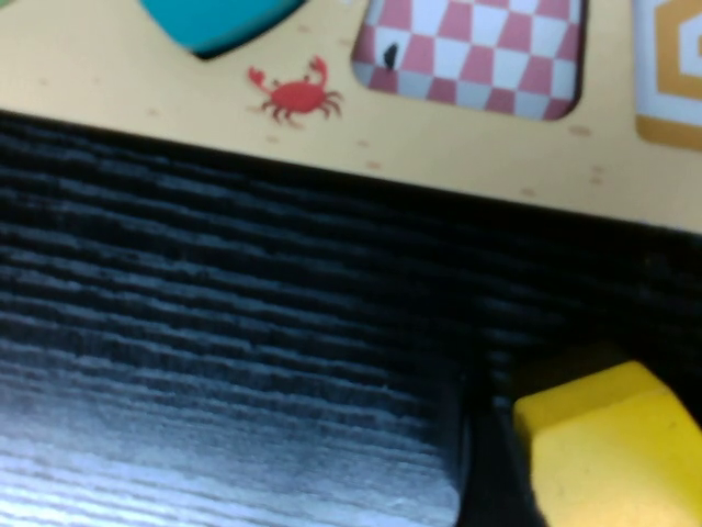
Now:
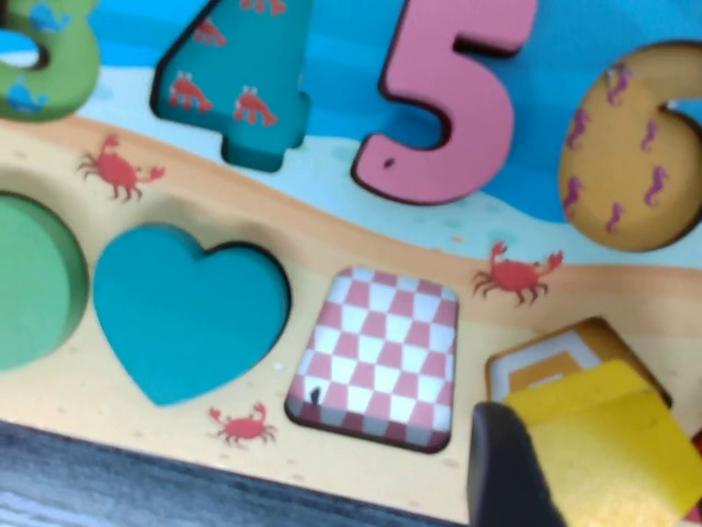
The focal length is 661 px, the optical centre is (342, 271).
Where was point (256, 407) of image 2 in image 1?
[313, 65]
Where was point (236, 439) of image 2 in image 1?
[287, 114]
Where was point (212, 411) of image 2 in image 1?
[252, 72]
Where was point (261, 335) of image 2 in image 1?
out of view
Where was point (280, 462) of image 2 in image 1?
[348, 145]
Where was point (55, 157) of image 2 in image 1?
out of view
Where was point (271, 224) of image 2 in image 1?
out of view
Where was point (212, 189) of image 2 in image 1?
out of view
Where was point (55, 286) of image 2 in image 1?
out of view
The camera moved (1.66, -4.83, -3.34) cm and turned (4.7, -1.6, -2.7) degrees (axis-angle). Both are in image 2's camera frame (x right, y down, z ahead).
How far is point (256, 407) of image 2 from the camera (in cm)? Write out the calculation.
In image 1: (313, 65)
Lens distortion: small
Without the rotation = (313, 65) rotated by (-4.7, 1.6, 2.7) degrees = (340, 123)
Disparity in y = 123 - 407 = -284 px
Pixels from centre = 123 - 271 = -148 px
Depth = (focal length × move down - pixels from centre × move ahead) / disparity = (661 × (-4.83) - (-148) × (-3.34)) / (-284) = (-3192.63 - 494.32) / (-284) = -3686.95 / (-284) = 13.0 cm
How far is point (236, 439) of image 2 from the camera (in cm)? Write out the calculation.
In image 1: (287, 114)
Lens distortion: small
Without the rotation = (287, 114) rotated by (-4.7, 1.6, 2.7) degrees = (312, 169)
Disparity in y = 169 - 439 = -270 px
Pixels from centre = 169 - 271 = -102 px
Depth = (focal length × move down - pixels from centre × move ahead) / disparity = (661 × (-4.83) - (-102) × (-3.34)) / (-270) = (-3192.63 - 340.68) / (-270) = -3533.31 / (-270) = 13.1 cm
